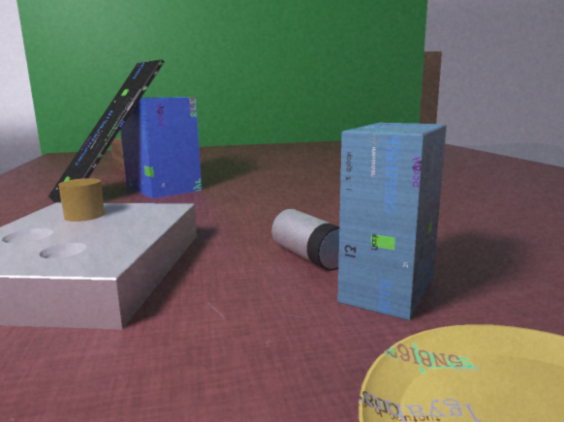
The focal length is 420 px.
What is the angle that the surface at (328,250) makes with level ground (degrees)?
Roughly 90°.
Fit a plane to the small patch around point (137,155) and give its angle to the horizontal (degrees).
Roughly 90°.
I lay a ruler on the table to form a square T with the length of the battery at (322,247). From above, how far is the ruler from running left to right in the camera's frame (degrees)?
Roughly 34°.
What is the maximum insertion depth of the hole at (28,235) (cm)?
Roughly 0.4 centimetres.
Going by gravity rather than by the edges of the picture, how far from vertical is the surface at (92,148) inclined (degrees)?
Roughly 39°.
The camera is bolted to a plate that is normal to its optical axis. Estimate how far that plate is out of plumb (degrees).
Roughly 16°.
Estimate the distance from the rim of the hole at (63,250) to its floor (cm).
Roughly 0.5 centimetres.
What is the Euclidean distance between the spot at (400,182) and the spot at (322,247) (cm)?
Roughly 9.2 centimetres.
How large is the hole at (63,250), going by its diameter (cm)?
Roughly 2.7 centimetres.
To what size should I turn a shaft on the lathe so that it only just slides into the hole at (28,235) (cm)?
Roughly 3.2 centimetres.
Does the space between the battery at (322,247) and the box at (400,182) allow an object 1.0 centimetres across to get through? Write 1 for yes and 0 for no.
1
